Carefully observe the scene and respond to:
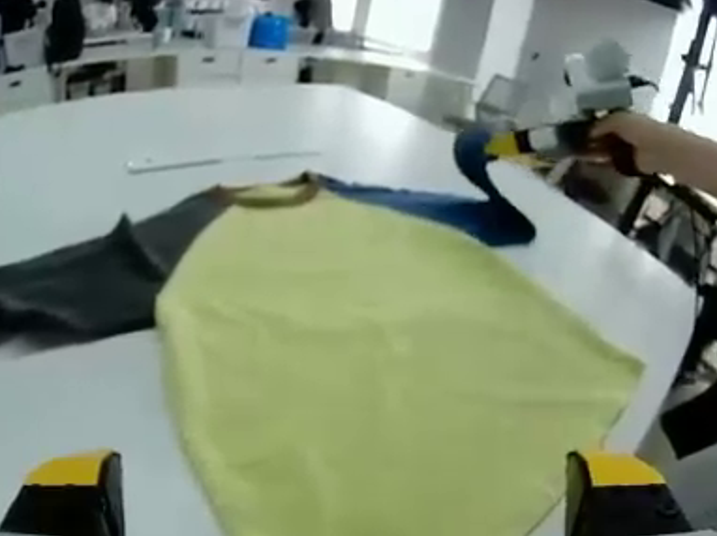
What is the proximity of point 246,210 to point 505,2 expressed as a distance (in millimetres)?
4364

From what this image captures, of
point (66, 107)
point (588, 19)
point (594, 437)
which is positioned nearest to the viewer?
point (594, 437)

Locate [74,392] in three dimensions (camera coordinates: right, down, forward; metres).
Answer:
(-0.180, 0.077, 0.196)

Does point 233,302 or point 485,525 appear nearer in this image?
point 485,525

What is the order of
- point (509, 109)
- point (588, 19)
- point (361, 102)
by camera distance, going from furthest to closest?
1. point (588, 19)
2. point (509, 109)
3. point (361, 102)

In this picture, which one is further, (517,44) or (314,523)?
(517,44)

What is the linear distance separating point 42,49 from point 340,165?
7.086 feet

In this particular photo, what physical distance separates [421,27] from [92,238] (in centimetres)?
547.8

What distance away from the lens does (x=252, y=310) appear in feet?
0.957

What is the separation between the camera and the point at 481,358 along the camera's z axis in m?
0.294

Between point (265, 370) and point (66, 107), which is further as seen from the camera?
point (66, 107)

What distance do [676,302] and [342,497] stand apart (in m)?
0.577

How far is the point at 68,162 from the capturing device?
46.4 centimetres

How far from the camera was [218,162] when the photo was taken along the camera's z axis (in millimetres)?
522

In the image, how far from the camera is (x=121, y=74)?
365.3 centimetres

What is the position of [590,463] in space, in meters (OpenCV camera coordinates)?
(0.064, 0.052, 0.085)

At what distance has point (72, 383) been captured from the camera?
0.201m

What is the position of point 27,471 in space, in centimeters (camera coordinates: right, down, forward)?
(-18.7, 11.3, 14.4)

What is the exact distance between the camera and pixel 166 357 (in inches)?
9.43

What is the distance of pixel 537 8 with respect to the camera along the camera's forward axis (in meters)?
3.819

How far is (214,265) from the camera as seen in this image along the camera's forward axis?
1.062 feet

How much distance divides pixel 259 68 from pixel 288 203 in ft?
7.272

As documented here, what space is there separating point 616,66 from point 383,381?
1.102ft
